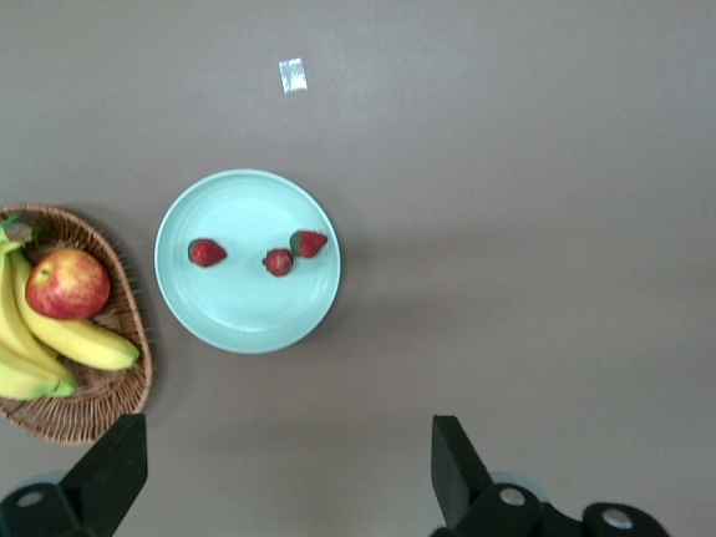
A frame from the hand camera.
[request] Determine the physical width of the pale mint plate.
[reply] approx. 19.7 cm
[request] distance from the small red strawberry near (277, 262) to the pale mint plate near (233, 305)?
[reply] approx. 8.4 cm
